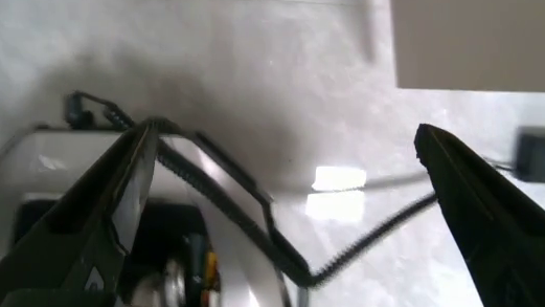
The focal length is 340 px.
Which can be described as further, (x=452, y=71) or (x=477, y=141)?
(x=477, y=141)

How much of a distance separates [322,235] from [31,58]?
2.332 ft

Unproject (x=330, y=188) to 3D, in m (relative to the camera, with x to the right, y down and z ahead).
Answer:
(0.123, 0.074, 0.747)

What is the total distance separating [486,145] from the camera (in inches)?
28.52

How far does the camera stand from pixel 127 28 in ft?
2.17

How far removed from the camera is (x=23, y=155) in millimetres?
466

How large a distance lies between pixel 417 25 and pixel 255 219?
362mm

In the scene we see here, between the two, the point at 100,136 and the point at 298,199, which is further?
the point at 298,199

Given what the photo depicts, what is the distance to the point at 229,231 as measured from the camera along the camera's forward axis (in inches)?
19.04

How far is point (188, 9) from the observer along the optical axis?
25.93 inches

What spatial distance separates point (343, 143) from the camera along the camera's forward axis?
28.53 inches

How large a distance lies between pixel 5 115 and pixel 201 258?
545 mm

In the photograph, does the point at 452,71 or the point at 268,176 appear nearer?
the point at 452,71

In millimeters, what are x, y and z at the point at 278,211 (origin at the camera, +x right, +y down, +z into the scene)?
(13, 124, 749)

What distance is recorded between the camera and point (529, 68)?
0.31 metres

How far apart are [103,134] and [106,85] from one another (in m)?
0.28

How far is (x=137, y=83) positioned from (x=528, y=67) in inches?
24.91

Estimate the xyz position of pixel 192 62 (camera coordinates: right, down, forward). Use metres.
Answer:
(-0.161, -0.184, 0.679)

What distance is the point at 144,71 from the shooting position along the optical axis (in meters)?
0.68

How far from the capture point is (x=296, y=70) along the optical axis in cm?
68.9

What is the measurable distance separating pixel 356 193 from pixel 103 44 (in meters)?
0.61
